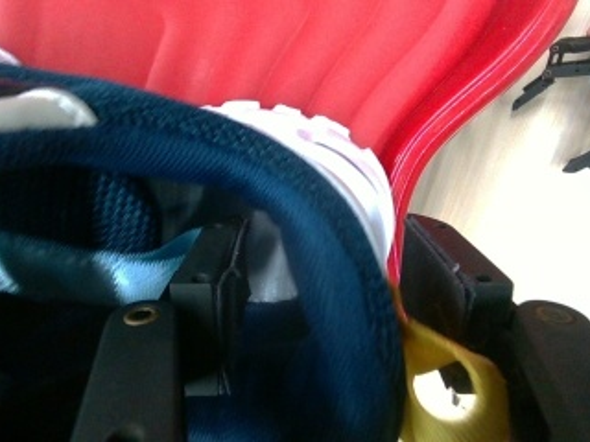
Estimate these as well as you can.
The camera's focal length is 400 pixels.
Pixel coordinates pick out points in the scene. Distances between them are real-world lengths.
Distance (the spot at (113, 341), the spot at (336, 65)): 0.140 m
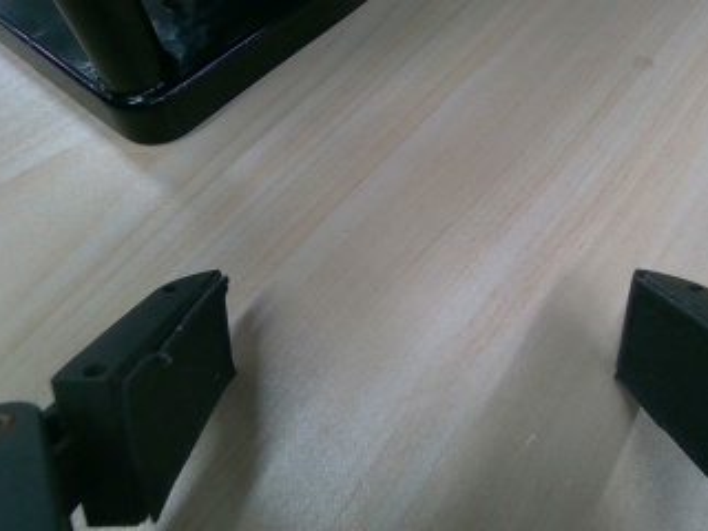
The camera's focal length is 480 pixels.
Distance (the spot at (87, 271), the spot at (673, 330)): 0.121 m
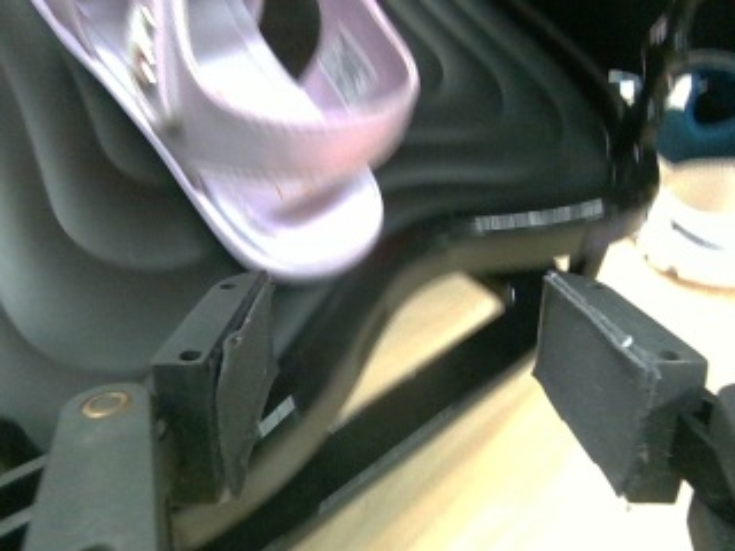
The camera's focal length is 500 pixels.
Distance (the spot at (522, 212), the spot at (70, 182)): 0.148 m
